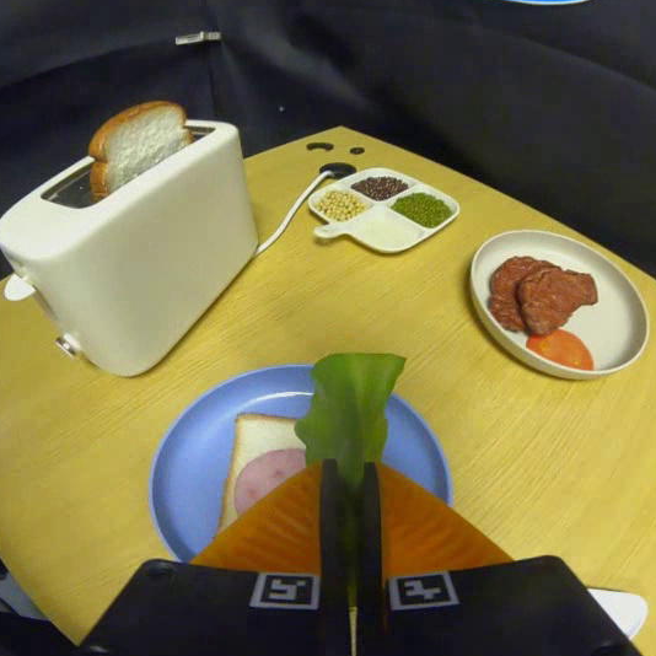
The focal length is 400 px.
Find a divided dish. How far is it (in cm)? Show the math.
Location: (383, 210)
Opposite edges: (315, 194), (447, 225)
Apparent size = √((447 - 315)² + (225 - 194)²) = 136 px
Physical size ≈ 16.9 cm
Distance from the camera = focal length · physical size / apparent size = 400 · 16.9 / 136 = 49.7 cm
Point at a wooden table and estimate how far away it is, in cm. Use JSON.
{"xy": [75, 463], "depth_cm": 24.2}
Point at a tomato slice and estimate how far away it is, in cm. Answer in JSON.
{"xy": [560, 348], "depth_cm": 33.4}
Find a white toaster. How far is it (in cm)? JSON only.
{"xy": [135, 253], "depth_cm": 24.8}
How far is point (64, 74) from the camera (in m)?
0.499
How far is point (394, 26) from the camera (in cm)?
49.5
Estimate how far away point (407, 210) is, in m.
0.469
